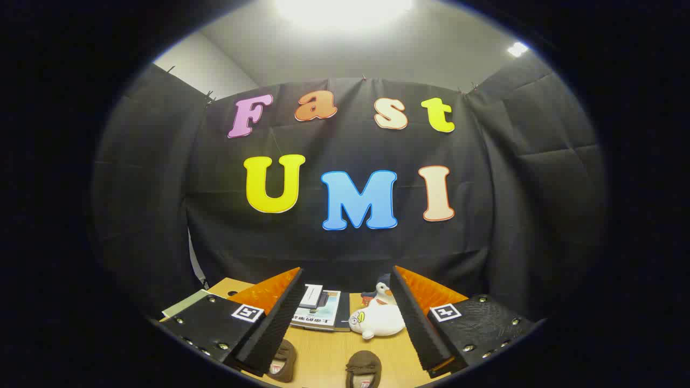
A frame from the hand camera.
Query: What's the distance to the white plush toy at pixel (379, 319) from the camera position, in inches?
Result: Maybe 15.8 in.
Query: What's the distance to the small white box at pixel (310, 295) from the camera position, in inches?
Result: Maybe 21.5 in.
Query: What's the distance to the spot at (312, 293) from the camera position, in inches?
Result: Maybe 22.0 in.
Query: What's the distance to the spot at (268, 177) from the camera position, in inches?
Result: Maybe 31.2 in.
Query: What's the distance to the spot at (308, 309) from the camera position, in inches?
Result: Maybe 19.0 in.
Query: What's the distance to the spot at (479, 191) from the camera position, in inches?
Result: Maybe 30.1 in.
